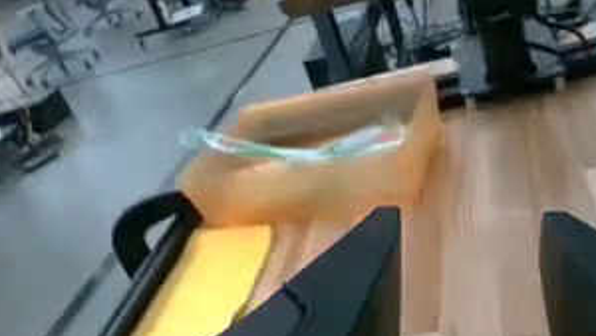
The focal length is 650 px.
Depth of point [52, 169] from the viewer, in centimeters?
~409.5 centimeters

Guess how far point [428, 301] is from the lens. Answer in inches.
~19.5 inches

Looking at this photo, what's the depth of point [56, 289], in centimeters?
~272.6 centimeters

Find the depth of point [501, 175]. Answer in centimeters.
~61.1 centimeters

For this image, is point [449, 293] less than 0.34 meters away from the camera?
nope

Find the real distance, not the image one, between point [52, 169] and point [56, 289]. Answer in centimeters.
~152.6 centimeters

